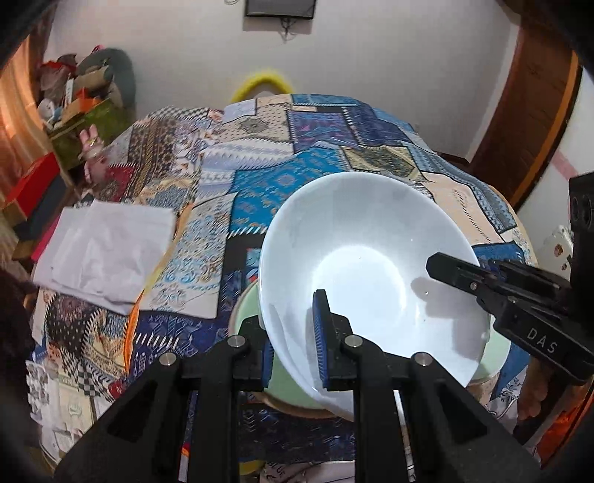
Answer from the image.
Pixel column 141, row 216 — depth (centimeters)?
That's 46.1 cm.
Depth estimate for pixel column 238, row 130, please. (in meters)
Around 0.639 m.
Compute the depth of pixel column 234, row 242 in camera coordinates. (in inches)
It's 12.3 in away.
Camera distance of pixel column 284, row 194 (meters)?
I'd estimate 0.387 m.
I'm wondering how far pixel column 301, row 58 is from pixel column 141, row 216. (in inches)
Approximately 52.7 in.
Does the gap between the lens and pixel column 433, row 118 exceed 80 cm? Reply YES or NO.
YES.
